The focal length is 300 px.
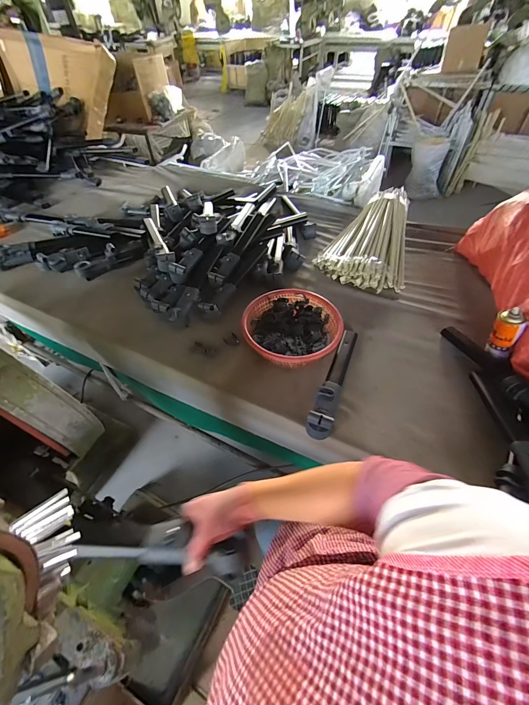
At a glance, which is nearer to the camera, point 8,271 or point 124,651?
point 124,651

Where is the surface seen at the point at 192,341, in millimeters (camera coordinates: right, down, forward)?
(-238, -38, 974)

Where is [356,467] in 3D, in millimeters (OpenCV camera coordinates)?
(119, 149, 384)

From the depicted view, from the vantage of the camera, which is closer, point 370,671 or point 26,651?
point 370,671

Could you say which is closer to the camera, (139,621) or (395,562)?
(395,562)

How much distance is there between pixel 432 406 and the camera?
824 millimetres

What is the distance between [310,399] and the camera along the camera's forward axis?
33.00 inches

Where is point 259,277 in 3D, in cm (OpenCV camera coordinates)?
(-1.7, -28.2, 111.5)

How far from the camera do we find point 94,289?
1283 millimetres

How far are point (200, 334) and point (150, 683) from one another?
1.154 meters

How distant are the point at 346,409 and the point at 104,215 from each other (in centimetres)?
157.0

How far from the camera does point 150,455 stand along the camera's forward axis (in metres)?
1.533

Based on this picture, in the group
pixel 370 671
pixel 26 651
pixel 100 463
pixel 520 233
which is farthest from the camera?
pixel 100 463

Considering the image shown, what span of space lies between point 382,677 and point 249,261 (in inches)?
43.82

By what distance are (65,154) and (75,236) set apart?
101.6 cm

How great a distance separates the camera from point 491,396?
794 mm

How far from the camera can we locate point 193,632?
41.23 inches

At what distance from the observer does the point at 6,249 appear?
4.410 feet

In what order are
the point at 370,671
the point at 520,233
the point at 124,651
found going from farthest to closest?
the point at 520,233 → the point at 124,651 → the point at 370,671

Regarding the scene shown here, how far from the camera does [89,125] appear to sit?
207.9 cm

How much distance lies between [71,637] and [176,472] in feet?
3.421

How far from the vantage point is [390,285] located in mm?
1130

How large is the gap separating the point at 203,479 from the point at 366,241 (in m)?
1.335
